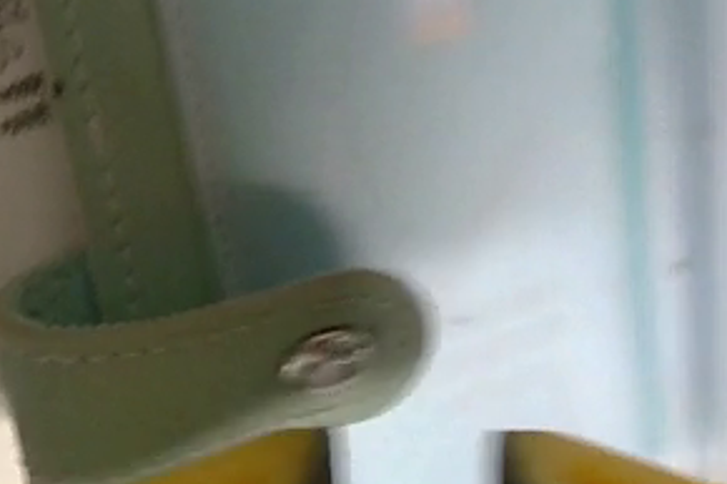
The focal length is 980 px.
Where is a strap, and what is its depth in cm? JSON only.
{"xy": [121, 402], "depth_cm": 9.5}
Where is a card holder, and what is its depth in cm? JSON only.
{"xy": [560, 66], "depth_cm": 11.9}
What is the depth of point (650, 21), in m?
0.123
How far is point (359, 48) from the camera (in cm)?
10.9
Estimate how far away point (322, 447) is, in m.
0.089
